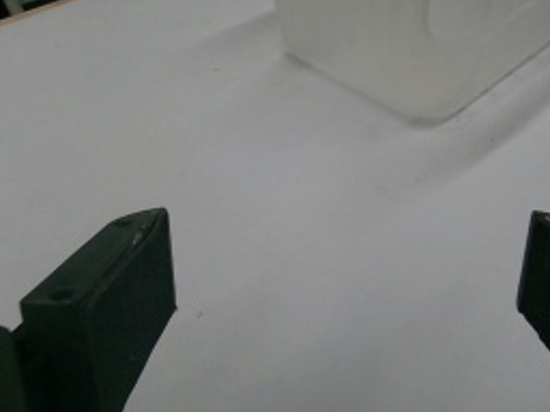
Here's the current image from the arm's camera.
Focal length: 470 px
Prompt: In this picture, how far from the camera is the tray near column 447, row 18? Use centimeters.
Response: 22.2 centimeters

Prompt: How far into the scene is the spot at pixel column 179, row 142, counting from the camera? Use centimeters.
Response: 25.7 centimeters

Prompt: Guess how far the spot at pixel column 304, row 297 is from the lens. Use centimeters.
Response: 18.4 centimeters

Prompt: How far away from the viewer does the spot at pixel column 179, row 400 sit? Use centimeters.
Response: 16.2 centimeters

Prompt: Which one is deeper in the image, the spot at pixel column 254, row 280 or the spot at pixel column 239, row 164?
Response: the spot at pixel column 239, row 164

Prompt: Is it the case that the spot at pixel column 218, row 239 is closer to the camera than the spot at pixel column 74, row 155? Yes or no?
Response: yes

